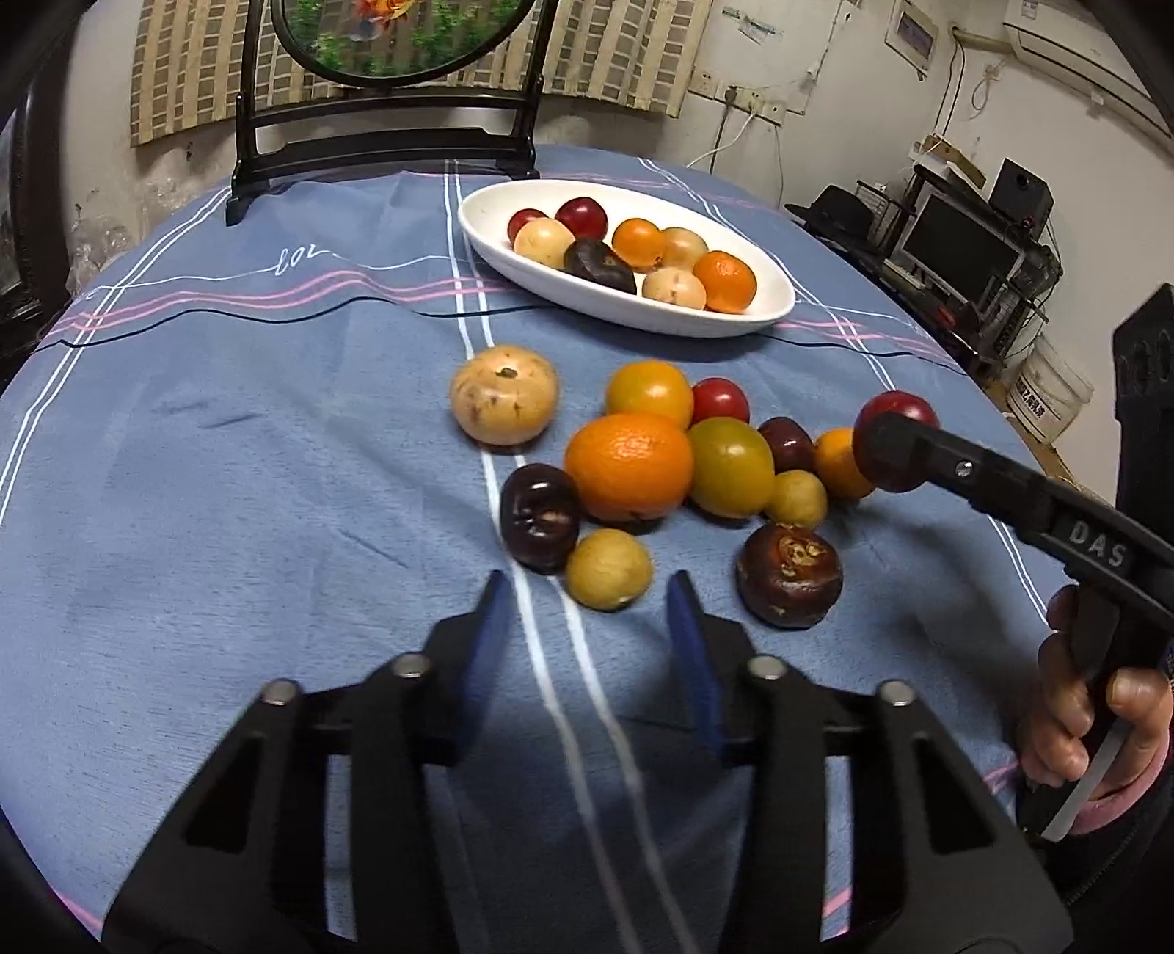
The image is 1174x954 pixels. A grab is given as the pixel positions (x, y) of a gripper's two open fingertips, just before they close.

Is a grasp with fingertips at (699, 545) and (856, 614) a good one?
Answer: Yes

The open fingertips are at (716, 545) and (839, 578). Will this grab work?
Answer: Yes

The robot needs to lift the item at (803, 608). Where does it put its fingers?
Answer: [[694, 548], [858, 606]]

